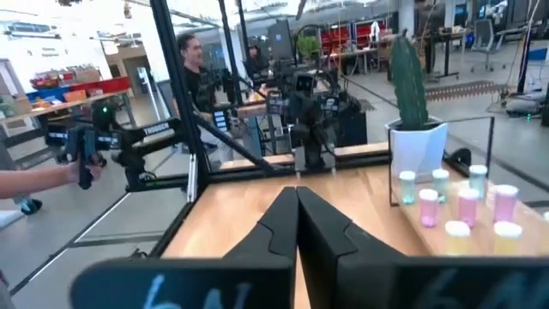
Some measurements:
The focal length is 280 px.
**Question:** Which one is deeper in the image, pixel (x=144, y=238) or pixel (x=57, y=195)?
**Answer:** pixel (x=57, y=195)

**Question:** Which of these two is further from the camera: pixel (x=120, y=71), pixel (x=536, y=160)?
**Answer:** pixel (x=120, y=71)

**Question:** What depth does the camera see pixel (x=228, y=223) at in centimetres?
**Answer:** 67

**Question:** I want to know how far pixel (x=247, y=191) is from the camera. (Unit: centimetres)
**Answer:** 82

**Question:** Is the separation between pixel (x=268, y=172) and the camera under 60 centimeters?
**Answer:** No

